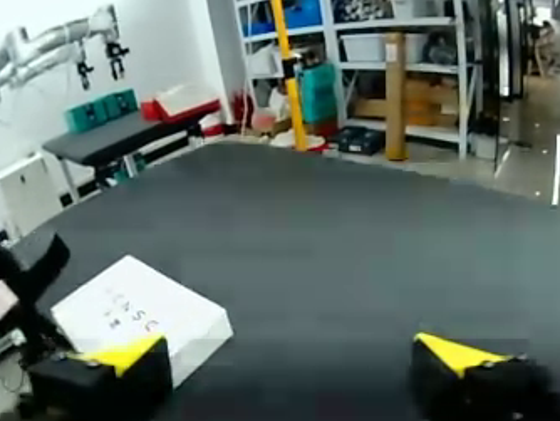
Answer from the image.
**Question:** i need the depth for the surface at (475, 155)
In m, please. Round it. Reply in plain English.
**Answer:** 2.4 m from the camera.

**Question:** i need the depth for the box at (141, 316)
In m, please. Round it. Reply in plain English.
**Answer:** 0.4 m from the camera.

**Question:** i need the depth for the surface at (525, 160)
In m, please. Round it. Reply in plain English.
**Answer:** 2.2 m from the camera.

